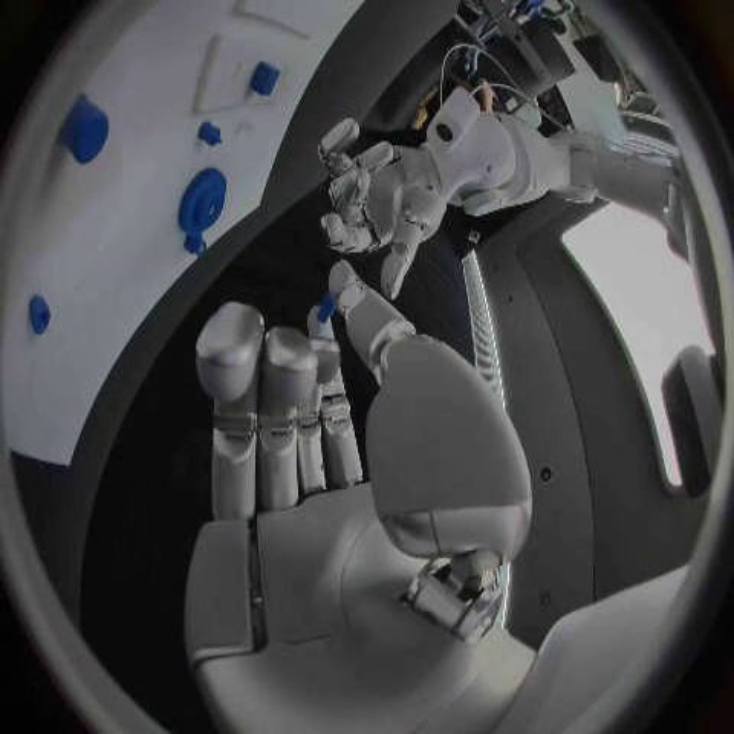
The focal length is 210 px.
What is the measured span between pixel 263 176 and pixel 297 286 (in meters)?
0.55

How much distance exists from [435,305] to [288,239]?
3.722 ft

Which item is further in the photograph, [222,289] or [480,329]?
[480,329]

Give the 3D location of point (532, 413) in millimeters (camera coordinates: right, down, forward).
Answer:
(1270, 280, 1182)

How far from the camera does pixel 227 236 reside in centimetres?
25.6

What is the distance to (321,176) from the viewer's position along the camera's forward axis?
0.52 metres

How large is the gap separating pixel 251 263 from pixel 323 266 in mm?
330

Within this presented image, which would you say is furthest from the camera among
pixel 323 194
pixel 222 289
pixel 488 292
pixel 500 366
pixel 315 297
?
pixel 488 292

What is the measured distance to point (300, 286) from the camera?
31.15 inches

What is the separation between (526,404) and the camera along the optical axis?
4.088 feet

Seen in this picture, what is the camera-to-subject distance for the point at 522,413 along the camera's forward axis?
49.31 inches

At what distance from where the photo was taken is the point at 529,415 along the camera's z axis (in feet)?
3.93

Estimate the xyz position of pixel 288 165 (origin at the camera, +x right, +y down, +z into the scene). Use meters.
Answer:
(-0.133, -0.294, 0.294)

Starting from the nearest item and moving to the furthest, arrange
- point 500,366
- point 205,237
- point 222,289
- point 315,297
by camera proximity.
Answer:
point 205,237
point 222,289
point 315,297
point 500,366

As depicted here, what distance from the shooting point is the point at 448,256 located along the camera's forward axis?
2099 millimetres

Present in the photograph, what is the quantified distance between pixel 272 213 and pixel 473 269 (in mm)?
2492

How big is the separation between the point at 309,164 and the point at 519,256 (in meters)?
2.15

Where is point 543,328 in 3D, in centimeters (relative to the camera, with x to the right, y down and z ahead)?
(149.9, -25.1, 127.4)

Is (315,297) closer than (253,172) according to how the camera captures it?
No

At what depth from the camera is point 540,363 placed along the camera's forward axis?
123.5 cm

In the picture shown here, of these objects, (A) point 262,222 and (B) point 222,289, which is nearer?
(A) point 262,222

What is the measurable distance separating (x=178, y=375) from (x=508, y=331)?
7.163 feet

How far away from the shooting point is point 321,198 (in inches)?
39.91
